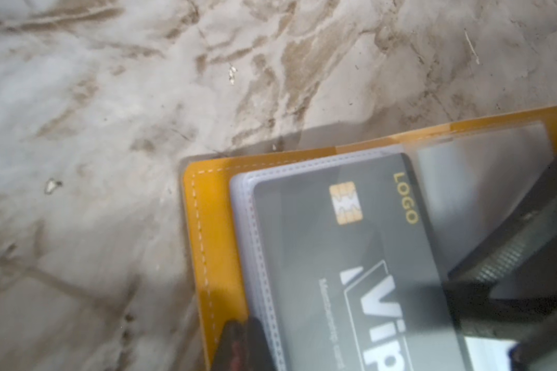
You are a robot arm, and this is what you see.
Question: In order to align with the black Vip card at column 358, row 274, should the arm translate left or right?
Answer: right

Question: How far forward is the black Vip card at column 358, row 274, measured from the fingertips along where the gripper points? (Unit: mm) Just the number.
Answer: 12

